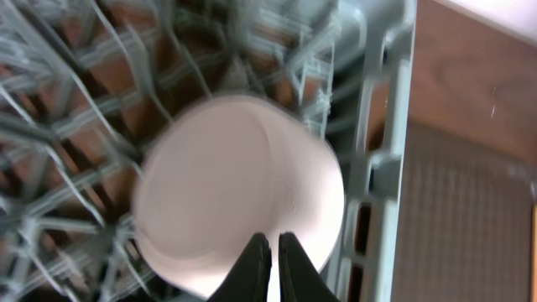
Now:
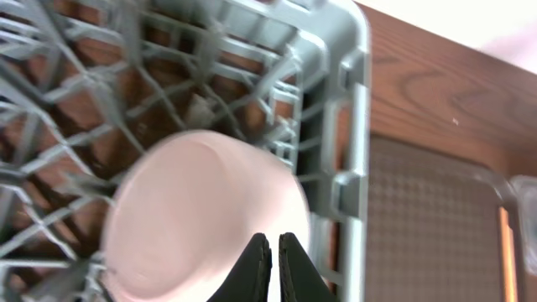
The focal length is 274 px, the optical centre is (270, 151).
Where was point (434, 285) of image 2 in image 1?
[457, 280]
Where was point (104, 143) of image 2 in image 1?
[133, 112]
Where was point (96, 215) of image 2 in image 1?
[124, 183]
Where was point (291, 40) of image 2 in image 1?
[331, 12]
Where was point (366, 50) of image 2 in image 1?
[413, 24]
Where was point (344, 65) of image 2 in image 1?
[387, 40]
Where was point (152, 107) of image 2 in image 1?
[183, 77]
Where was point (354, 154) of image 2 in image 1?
[394, 134]
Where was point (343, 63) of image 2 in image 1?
[386, 38]
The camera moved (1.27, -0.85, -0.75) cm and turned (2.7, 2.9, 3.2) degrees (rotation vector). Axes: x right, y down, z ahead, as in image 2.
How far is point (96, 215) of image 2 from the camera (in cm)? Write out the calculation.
Match in image 1: (124, 183)
Lens distortion: small
With the camera's turn undone = (124, 183) rotated by (-2.7, -2.9, -3.2) degrees = (107, 206)
Parallax in x = 107 - 96 = 11 px
Pixels from centre = 107 - 270 = -163 px
Depth = (focal length · move right - pixels from centre · move ahead) / parallax = (274 · 1.27 - (-163) · (-0.75)) / 11 = (347.98 - 122.25) / 11 = 225.73 / 11 = 20.5 cm
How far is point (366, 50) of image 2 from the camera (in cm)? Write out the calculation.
Match in image 1: (413, 24)
Lens distortion: small
With the camera's turn undone = (413, 24) rotated by (-2.7, -2.9, -3.2) degrees = (387, 35)
Parallax in x = 387 - 366 = 21 px
Pixels from centre = 387 - 270 = 117 px
Depth = (focal length · move right - pixels from centre · move ahead) / parallax = (274 · 1.27 - 117 · (-0.75)) / 21 = (347.98 - (-87.75)) / 21 = 435.73 / 21 = 20.7 cm
